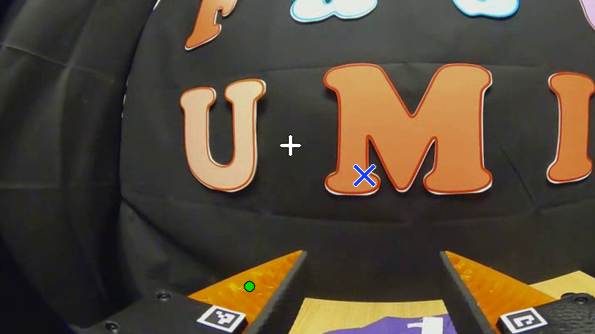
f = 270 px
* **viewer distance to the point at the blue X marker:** 57.1cm
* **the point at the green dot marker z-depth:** 11.5cm
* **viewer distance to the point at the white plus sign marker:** 63.7cm
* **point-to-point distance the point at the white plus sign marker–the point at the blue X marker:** 19.4cm
